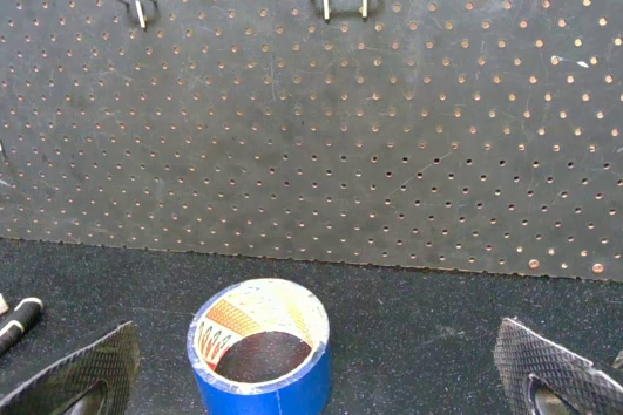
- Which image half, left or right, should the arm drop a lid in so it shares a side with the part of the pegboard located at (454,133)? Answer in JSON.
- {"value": "right"}
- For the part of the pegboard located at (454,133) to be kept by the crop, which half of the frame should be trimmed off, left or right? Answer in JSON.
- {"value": "left"}
